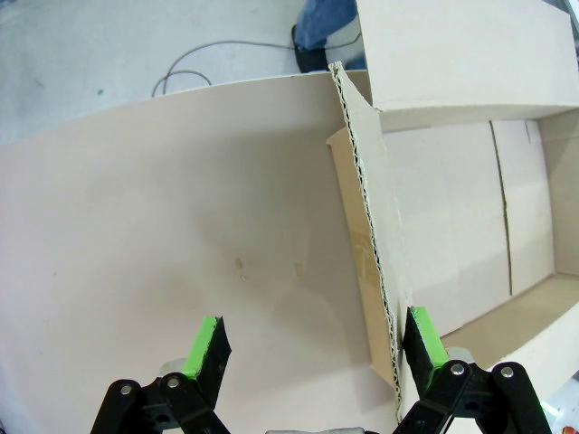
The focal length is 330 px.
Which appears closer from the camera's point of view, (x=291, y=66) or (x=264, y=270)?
(x=264, y=270)

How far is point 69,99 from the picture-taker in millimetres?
1062

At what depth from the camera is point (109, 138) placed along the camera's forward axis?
0.274 metres

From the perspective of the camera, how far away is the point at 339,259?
324 millimetres

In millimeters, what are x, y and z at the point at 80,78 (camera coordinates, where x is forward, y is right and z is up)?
(1066, -861, 590)

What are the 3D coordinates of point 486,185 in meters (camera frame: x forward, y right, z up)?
(0.357, 0.244, 0.045)

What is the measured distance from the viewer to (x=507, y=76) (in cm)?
24.2

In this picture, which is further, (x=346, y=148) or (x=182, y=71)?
(x=182, y=71)

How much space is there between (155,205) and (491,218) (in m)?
0.385

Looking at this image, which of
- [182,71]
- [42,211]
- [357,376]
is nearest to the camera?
[42,211]

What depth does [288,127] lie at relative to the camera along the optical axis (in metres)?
0.309

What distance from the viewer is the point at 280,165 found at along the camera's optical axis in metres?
0.309

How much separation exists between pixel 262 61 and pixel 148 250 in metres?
1.154

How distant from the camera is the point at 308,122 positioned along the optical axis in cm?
31.3

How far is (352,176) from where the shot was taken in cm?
29.9

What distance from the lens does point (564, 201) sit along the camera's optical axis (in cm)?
36.3

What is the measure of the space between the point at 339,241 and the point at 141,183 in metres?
0.199

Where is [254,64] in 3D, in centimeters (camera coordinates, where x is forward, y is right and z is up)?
(121.6, -14.2, 63.2)

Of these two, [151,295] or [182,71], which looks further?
[182,71]

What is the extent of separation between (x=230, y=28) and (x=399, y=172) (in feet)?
3.933

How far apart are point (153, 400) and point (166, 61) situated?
134.1 cm

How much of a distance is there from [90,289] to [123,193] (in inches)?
3.95

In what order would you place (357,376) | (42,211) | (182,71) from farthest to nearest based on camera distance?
(182,71), (357,376), (42,211)
